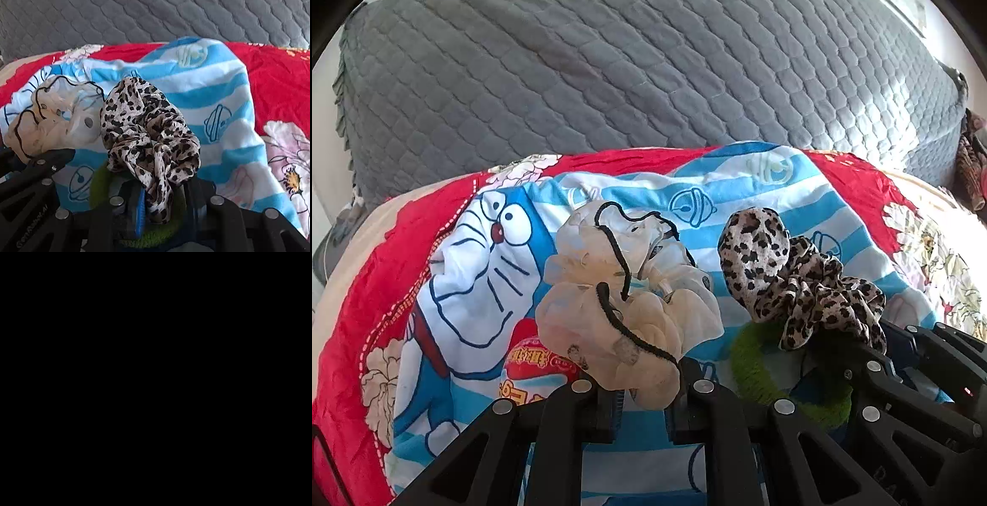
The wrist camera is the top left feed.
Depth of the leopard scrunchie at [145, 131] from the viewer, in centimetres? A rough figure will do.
The camera is separated from the leopard scrunchie at [145, 131] by 12 centimetres.
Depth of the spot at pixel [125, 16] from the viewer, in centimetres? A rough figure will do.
The camera is separated from the spot at pixel [125, 16] by 39 centimetres.
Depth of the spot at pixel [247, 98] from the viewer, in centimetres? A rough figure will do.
The camera is separated from the spot at pixel [247, 98] by 13 centimetres.
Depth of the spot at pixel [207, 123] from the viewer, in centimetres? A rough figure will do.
The camera is separated from the spot at pixel [207, 123] by 18 centimetres.
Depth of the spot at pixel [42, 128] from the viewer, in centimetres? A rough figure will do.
The camera is separated from the spot at pixel [42, 128] by 13 centimetres.
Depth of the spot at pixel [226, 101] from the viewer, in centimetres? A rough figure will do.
The camera is separated from the spot at pixel [226, 101] by 17 centimetres.
